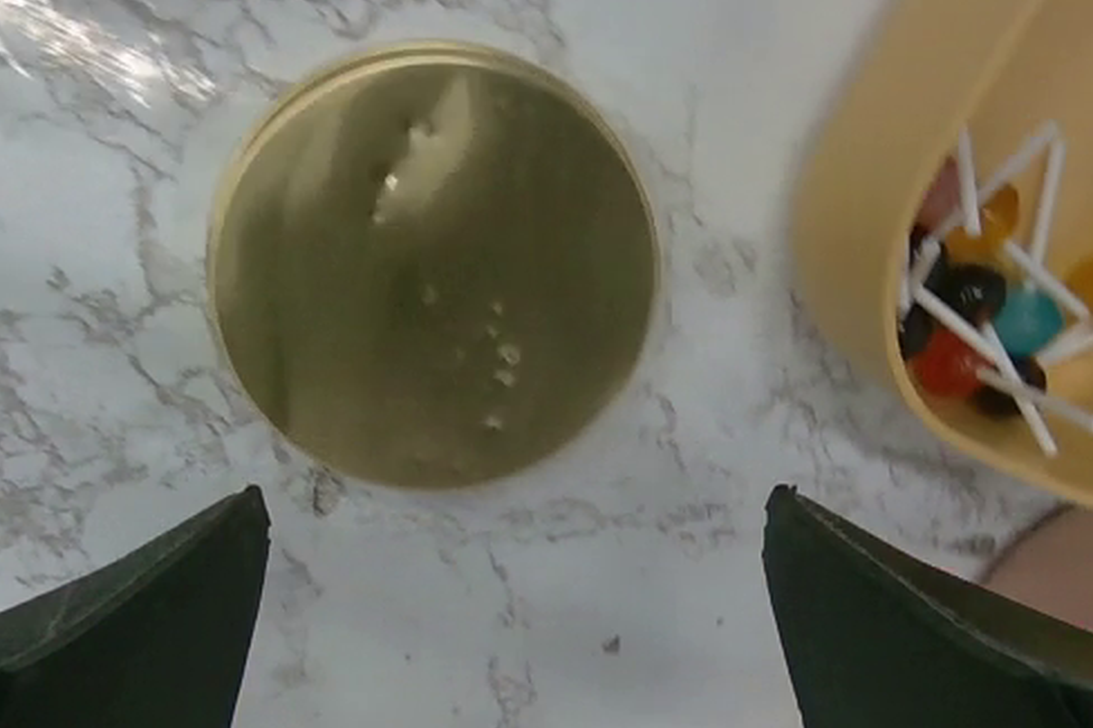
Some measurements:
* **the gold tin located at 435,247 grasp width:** 0.082m
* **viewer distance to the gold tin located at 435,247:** 0.158m
